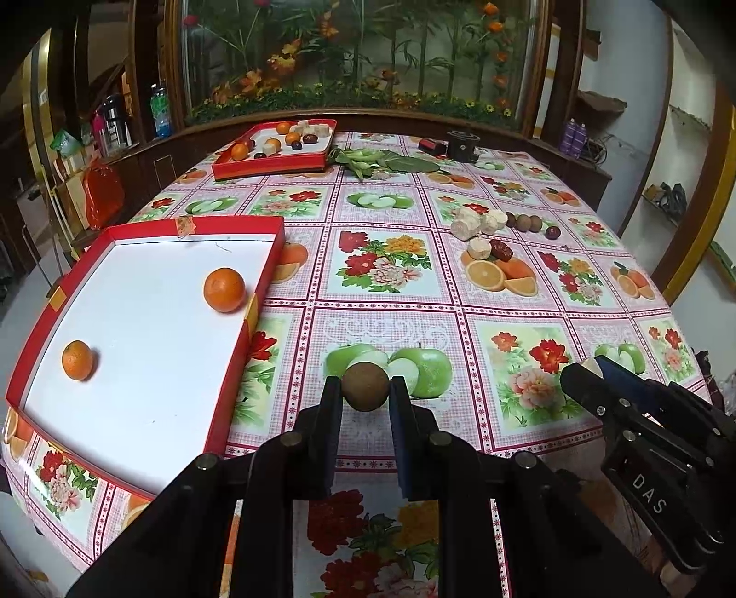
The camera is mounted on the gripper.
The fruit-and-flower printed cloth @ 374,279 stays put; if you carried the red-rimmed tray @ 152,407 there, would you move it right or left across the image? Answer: Right
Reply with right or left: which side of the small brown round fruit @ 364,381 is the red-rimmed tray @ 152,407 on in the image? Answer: Left
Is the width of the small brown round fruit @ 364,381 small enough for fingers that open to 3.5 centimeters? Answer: Yep
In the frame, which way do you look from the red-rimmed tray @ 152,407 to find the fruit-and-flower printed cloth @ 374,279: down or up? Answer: Up
